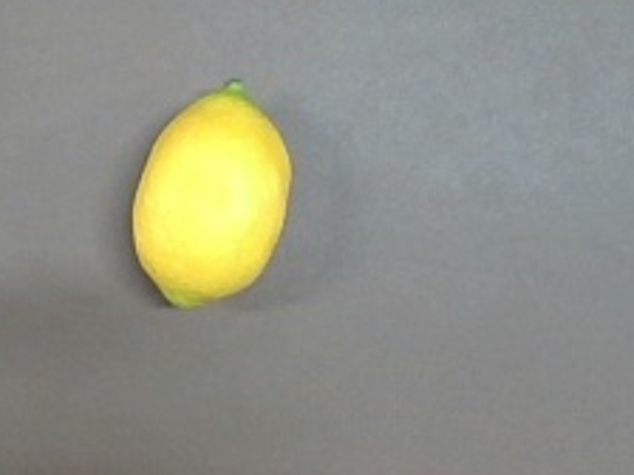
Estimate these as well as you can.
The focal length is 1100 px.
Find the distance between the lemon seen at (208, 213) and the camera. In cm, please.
Approximately 42.8 centimeters
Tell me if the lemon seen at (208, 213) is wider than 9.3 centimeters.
No
